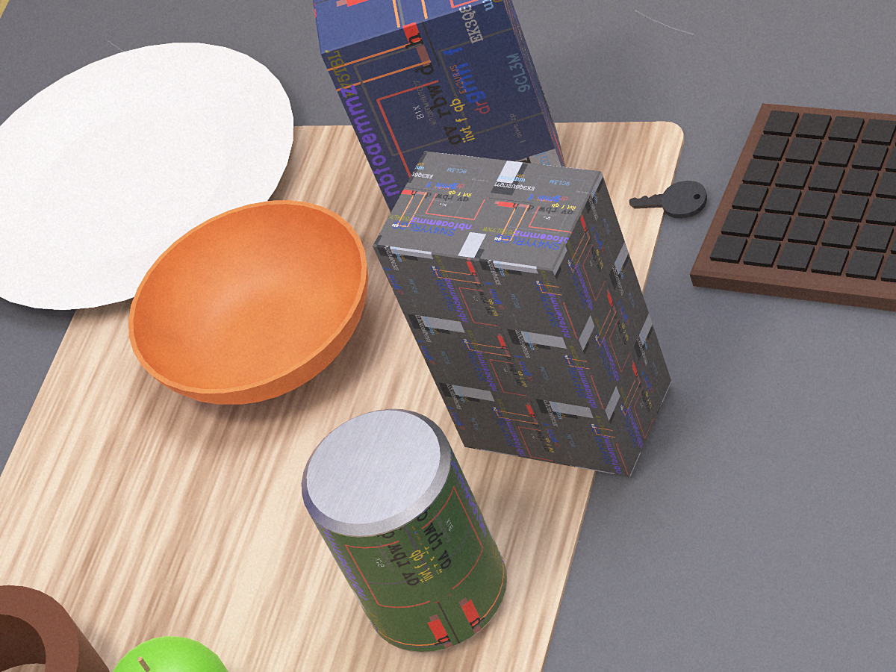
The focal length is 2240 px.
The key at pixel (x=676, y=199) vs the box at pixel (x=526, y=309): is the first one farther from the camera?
Yes
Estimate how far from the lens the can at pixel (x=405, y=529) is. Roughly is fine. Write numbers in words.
One hundred four centimetres
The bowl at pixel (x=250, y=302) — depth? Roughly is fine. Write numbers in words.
One hundred thirty centimetres
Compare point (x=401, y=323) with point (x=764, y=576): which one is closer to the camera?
Point (x=764, y=576)
